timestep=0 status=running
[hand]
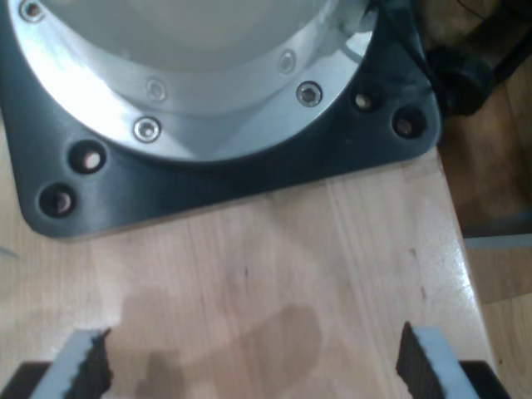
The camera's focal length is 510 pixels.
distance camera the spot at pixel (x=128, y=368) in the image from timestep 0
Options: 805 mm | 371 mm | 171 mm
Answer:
171 mm
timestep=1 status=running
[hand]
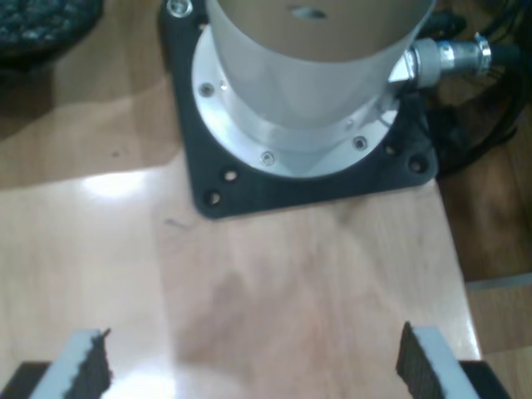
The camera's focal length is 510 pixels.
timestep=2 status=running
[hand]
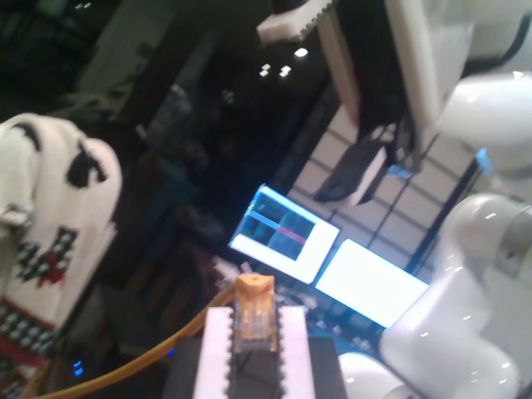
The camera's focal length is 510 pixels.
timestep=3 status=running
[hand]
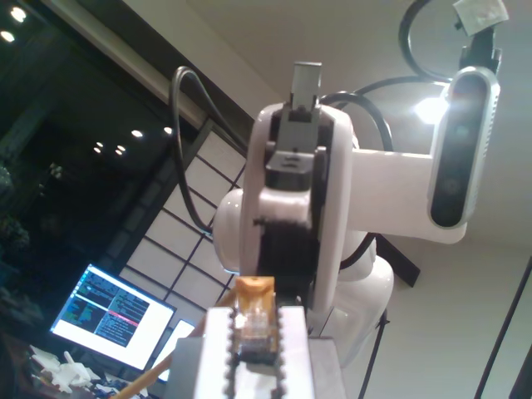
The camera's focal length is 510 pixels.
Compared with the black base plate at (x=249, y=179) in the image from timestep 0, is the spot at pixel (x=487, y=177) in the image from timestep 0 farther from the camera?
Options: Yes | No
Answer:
Yes
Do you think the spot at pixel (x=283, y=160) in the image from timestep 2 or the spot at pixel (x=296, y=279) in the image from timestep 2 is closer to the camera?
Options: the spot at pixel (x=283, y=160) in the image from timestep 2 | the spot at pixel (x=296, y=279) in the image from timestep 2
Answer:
the spot at pixel (x=296, y=279) in the image from timestep 2
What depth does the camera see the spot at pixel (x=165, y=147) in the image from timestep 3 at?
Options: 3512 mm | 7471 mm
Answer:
3512 mm
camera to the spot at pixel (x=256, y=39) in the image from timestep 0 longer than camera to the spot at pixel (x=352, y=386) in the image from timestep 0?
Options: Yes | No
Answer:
No
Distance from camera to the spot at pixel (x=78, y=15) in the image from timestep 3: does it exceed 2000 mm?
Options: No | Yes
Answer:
Yes
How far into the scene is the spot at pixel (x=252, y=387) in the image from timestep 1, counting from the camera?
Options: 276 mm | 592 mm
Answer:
276 mm
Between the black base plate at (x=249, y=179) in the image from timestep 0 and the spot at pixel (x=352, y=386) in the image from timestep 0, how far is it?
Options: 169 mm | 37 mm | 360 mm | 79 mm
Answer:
79 mm
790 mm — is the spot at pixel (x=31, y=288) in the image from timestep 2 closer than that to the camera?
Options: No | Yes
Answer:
No
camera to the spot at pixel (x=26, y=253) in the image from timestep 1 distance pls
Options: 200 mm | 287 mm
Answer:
287 mm
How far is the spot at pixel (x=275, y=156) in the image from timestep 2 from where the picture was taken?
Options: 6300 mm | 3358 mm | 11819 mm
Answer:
3358 mm
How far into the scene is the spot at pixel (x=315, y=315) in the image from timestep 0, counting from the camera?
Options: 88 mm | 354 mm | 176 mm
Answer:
176 mm
